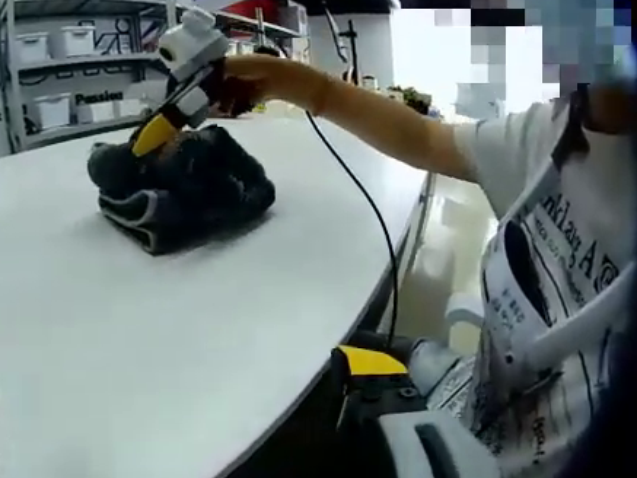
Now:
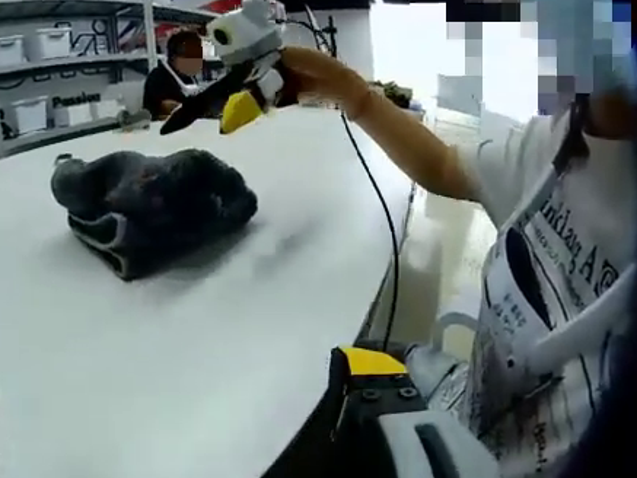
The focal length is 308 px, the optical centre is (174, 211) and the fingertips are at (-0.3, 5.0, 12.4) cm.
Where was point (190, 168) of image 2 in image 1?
[212, 145]
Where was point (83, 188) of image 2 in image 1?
[117, 168]
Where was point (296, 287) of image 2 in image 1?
[309, 268]
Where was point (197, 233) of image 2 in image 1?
[220, 216]
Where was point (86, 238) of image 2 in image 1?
[116, 217]
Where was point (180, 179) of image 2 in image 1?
[205, 156]
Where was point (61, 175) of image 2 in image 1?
[97, 157]
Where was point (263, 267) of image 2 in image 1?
[279, 249]
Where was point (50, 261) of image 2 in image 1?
[77, 241]
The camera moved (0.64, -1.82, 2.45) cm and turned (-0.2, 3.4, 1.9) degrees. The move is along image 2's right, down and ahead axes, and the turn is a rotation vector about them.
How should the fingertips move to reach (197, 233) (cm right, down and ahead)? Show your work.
In image 1: (220, 216)
Lens distortion: small
With the camera's turn undone = (220, 216) rotated by (0.2, -3.4, -1.9) degrees = (202, 214)
Parallax in y = 214 − 233 = -19 px
Pixels from centre = 214 − 211 = 3 px
Depth = (focal length × move down − pixels from centre × move ahead) / parallax = (308 × (-1.82) − 3 × 2.45) / (-19) = (-560.56 − 7.35) / (-19) = -567.91 / (-19) = 29.9 cm
Right of the camera = (x − centre x) × depth / focal length = (197 − 174) × 29.9 / 308 = 2.2 cm
Down from the camera = (y − centre y) × depth / focal length = (233 − 211) × 29.9 / 308 = 2.1 cm
From the fingertips = (right, down, depth) − fingertips = (2.2, 2.1, 29.9) − (-0.3, 5.0, 12.4) = (2.5, -2.9, 17.5) cm
Would closing now pinch that exact spot? no
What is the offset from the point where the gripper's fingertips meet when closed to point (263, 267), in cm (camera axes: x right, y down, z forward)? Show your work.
In image 1: (279, 249)
Lens distortion: small
With the camera's turn undone = (279, 249) rotated by (0.2, -3.4, -1.9) degrees = (260, 244)
Parallax in y = 244 − 267 = -23 px
Pixels from centre = 244 − 211 = 33 px
Depth = (focal length × move down − pixels from centre × move ahead) / parallax = (308 × (-1.82) − 33 × 2.45) / (-23) = (-560.56 − 80.85) / (-23) = -641.41 / (-23) = 27.9 cm
Right of the camera ≈ 8.3 cm
Down from the camera ≈ 5.2 cm
From the fingertips = (right, down, depth) − fingertips = (8.3, 5.2, 27.9) − (-0.3, 5.0, 12.4) = (8.6, 0.2, 15.5) cm
Would closing now pinch that exact spot? no
